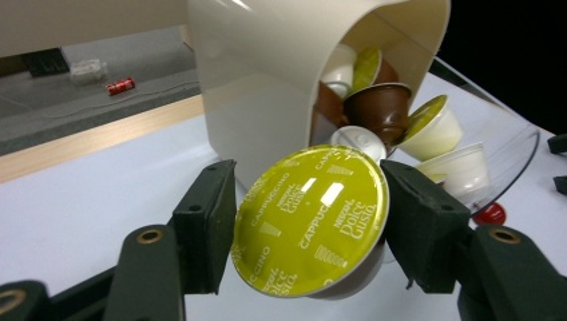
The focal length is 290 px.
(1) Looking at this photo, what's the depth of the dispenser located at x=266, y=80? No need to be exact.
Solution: 18 cm
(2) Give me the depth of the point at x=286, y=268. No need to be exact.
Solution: 8 cm
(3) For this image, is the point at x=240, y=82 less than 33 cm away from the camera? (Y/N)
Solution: Y
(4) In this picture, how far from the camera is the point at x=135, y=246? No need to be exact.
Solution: 6 cm
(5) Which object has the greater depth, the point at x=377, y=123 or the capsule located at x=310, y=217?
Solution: The point at x=377, y=123
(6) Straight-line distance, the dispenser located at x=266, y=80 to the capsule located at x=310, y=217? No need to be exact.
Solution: 12 cm
